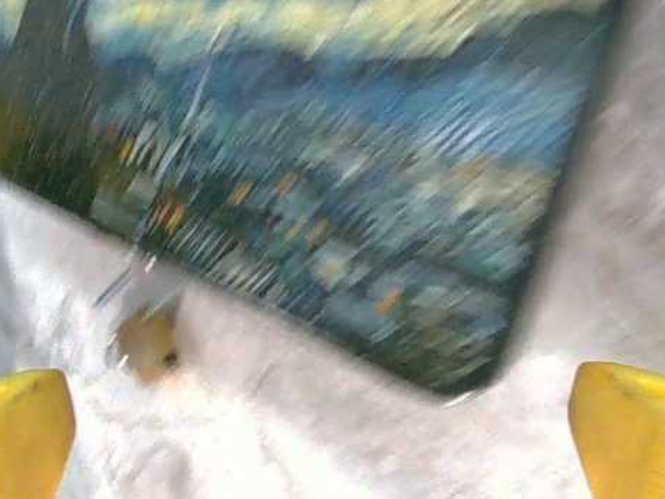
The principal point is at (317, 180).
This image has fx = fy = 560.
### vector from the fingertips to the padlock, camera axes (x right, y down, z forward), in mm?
(-76, 37, 157)

